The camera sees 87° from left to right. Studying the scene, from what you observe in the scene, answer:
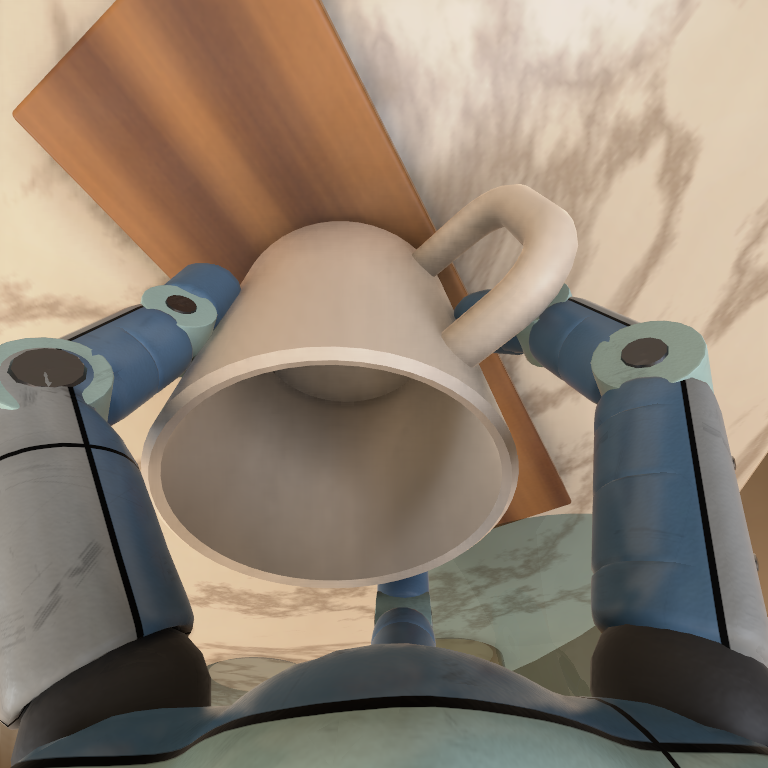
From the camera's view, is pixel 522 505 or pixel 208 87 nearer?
pixel 208 87

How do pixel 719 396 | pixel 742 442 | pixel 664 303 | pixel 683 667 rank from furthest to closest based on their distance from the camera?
pixel 742 442, pixel 719 396, pixel 664 303, pixel 683 667

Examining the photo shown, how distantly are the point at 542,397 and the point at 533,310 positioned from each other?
0.517ft

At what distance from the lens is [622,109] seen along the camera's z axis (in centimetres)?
14.4

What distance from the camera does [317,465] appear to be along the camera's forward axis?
0.517 ft

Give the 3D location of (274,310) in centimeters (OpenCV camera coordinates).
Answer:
(-2.4, -1.6, 8.7)

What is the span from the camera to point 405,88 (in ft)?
0.46

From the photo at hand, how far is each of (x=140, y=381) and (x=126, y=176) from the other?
0.331ft

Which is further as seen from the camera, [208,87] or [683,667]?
[208,87]

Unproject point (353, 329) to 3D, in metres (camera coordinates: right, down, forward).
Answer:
(-0.006, -0.011, 0.078)

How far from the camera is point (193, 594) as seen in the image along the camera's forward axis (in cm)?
36.3

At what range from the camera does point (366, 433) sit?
17.3 cm

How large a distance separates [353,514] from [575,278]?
0.14 meters

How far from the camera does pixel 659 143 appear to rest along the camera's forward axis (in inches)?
5.92

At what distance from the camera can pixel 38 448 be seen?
55mm

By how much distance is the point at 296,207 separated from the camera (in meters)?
0.14

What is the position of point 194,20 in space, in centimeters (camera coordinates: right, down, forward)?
(-5.4, -10.3, 11.3)

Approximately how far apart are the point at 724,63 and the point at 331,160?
13.8 centimetres

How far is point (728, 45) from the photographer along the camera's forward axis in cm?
13.3

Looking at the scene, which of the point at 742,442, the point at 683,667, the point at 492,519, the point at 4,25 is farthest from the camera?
the point at 742,442

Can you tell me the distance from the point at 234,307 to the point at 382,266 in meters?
0.04

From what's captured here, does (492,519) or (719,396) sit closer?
(492,519)

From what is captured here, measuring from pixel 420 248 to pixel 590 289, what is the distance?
0.10m
